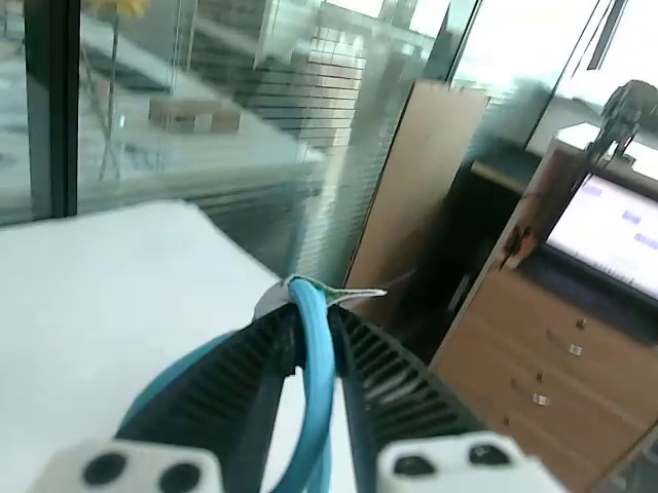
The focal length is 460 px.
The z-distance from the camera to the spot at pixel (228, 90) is seventy-six centimetres.
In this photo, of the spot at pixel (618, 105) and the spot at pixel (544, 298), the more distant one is the spot at pixel (544, 298).
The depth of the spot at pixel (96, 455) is seven centimetres.
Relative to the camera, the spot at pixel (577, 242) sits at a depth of one hundred twenty-four centimetres.
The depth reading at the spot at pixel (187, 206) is seventy-seven centimetres.
